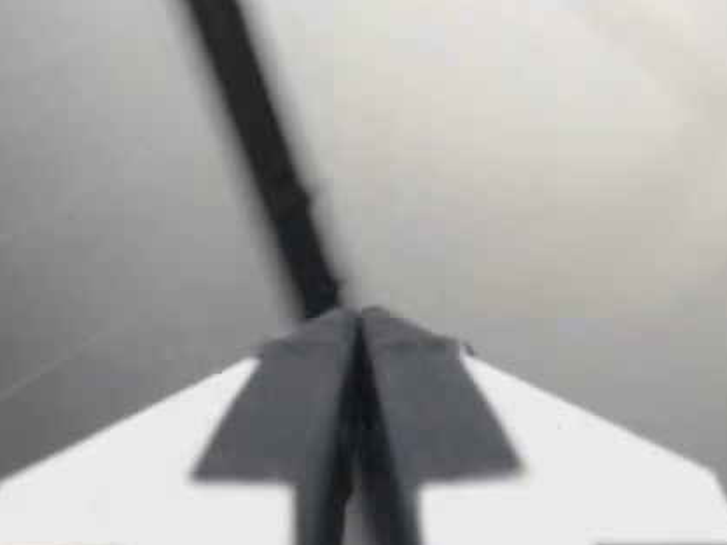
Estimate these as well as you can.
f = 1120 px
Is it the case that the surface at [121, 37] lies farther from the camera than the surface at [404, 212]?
no

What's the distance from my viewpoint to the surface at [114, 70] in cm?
roughly 39.1 cm

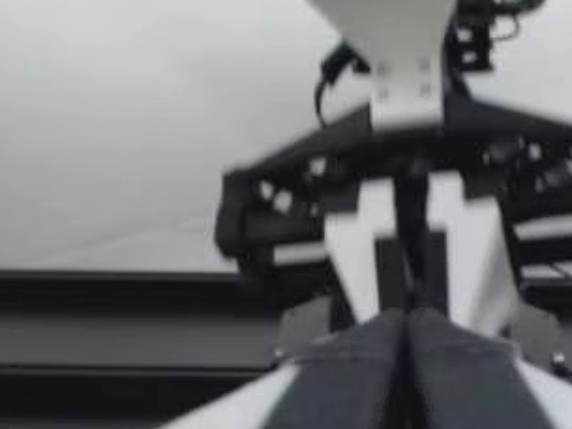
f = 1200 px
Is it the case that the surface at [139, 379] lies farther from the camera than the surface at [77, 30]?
no

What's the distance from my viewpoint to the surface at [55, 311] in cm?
roughly 93.5 cm

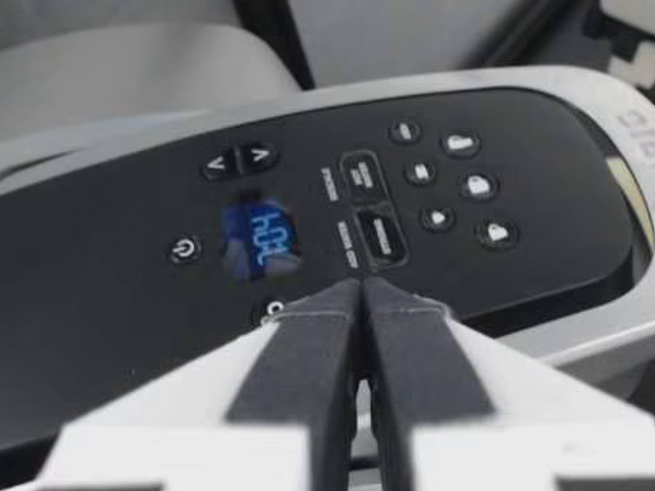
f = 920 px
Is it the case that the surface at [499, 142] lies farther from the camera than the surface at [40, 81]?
no

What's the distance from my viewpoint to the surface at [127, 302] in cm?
roughly 23.1 cm

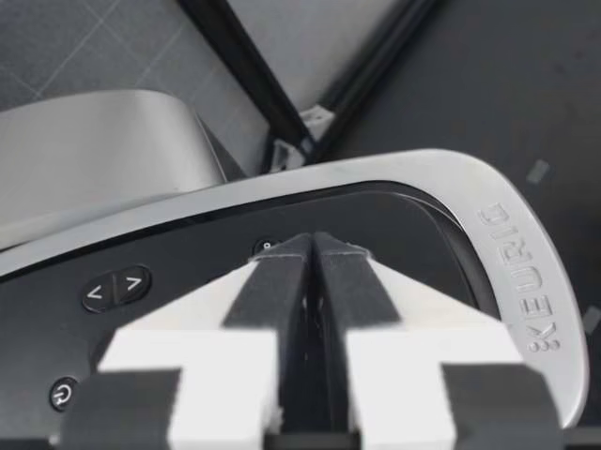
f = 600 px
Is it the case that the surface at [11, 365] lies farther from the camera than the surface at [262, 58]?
no

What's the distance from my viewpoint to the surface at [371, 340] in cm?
roughly 6.7 cm

